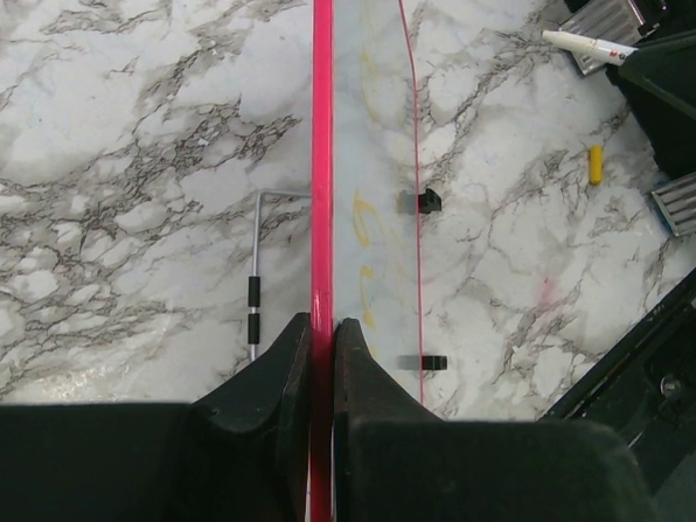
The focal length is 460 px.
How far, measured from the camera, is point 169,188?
0.384 m

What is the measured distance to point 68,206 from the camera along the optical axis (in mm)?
359

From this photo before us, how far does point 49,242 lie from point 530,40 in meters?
0.534

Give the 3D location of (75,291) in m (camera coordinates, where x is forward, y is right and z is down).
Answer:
(0.351, -0.213, 0.024)

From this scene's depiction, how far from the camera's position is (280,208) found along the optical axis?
41.1 cm

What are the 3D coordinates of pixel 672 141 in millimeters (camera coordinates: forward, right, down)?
(532, 375, -138)

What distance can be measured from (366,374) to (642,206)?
57.4cm

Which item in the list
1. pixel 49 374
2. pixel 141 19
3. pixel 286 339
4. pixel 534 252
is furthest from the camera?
pixel 534 252

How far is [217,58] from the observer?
16.28 inches

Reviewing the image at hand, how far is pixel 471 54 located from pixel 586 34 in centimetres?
14.0

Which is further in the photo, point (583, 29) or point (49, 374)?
point (583, 29)

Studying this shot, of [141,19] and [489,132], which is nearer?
[141,19]

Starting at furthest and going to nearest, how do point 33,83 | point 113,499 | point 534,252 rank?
point 534,252 > point 33,83 > point 113,499

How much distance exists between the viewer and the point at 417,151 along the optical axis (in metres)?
0.463

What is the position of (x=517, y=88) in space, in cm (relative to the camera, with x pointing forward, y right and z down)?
(51.3, 18.9, -19.2)

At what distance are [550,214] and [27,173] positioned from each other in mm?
496

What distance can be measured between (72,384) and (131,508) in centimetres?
37.6

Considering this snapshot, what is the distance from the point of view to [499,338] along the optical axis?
46.0 cm

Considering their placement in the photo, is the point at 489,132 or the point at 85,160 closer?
the point at 85,160

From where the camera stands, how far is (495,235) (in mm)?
476

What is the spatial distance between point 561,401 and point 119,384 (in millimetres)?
421

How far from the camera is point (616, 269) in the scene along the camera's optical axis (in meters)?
0.518

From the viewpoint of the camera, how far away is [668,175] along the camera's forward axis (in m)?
0.557
